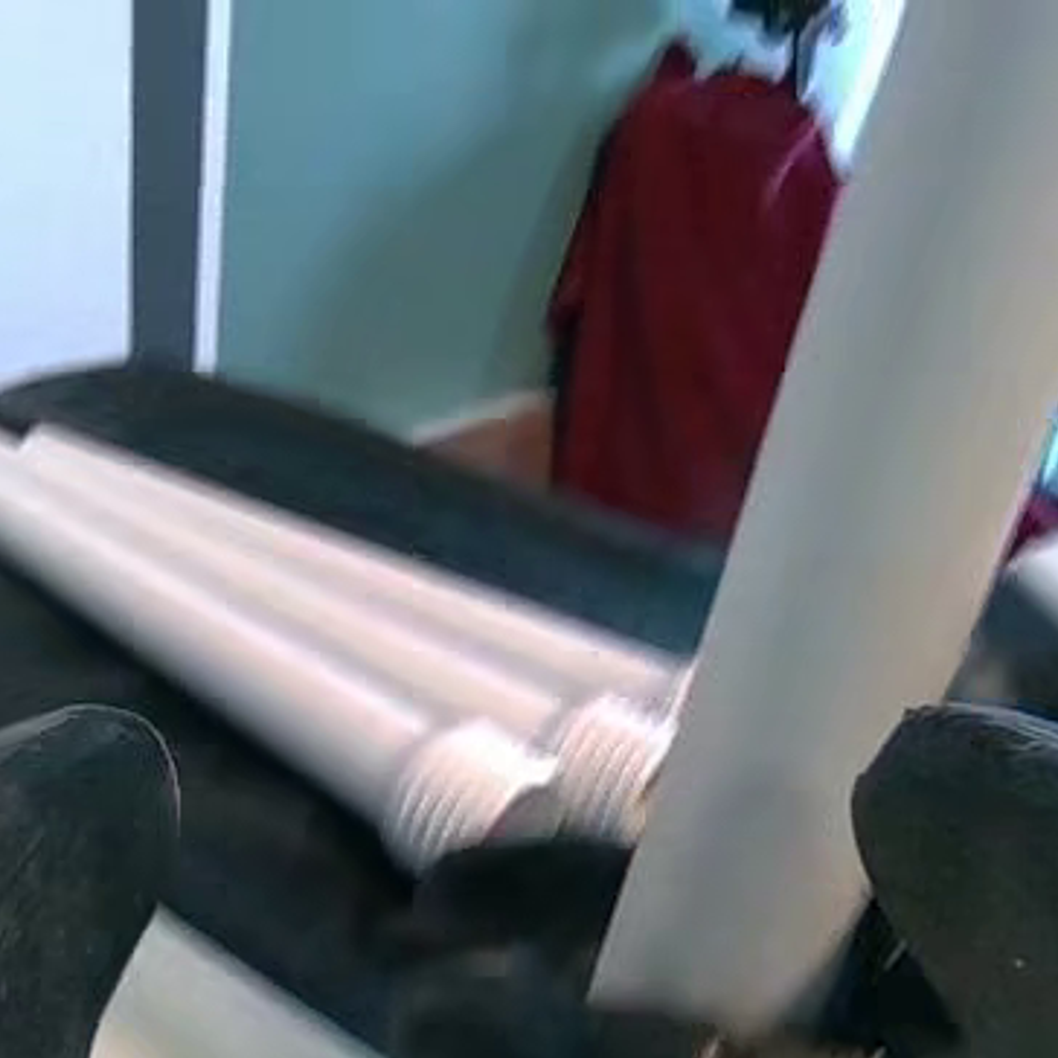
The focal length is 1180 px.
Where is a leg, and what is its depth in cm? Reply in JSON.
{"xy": [905, 495], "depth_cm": 14.7}
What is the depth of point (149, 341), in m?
0.898
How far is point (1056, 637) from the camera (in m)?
0.158
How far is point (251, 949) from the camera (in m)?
0.300
